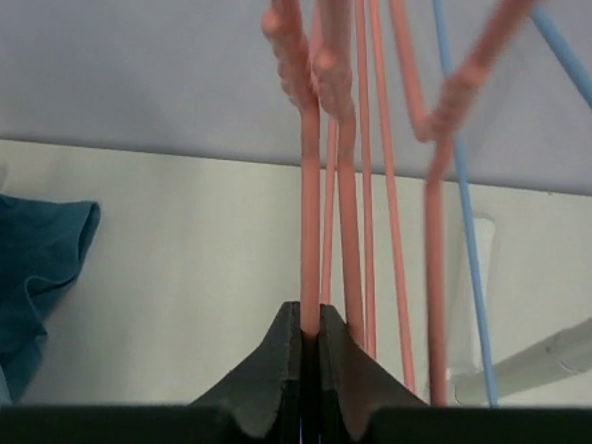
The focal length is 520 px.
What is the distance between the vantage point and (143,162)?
0.591m

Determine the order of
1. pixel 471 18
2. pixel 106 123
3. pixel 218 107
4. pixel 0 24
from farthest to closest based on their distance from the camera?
pixel 106 123
pixel 218 107
pixel 0 24
pixel 471 18

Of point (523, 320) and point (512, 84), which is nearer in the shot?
point (512, 84)

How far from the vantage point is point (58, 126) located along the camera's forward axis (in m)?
0.570

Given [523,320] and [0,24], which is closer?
[0,24]

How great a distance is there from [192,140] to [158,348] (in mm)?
221

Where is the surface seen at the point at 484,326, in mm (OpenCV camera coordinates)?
(183, 101, 495)

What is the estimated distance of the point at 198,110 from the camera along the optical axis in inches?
20.21

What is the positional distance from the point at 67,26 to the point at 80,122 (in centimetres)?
15.2

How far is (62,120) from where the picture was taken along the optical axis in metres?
0.560

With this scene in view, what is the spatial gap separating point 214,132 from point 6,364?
0.974 ft

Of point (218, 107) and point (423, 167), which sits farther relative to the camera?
point (423, 167)

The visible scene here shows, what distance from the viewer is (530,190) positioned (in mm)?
578

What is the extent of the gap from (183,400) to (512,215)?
395 mm

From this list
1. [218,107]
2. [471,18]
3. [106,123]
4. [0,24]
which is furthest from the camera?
[106,123]

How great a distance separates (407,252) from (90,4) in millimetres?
366

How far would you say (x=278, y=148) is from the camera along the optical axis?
0.567 m

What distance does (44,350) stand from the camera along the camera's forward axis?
1.669 ft

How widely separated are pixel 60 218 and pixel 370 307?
13.15 inches

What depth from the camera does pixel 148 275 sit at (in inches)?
21.24

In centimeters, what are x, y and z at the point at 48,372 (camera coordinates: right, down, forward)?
(-23.7, 14.5, 50.1)

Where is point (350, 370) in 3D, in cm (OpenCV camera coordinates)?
(1.0, 2.7, 9.2)

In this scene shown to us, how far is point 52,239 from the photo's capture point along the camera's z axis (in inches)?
21.36
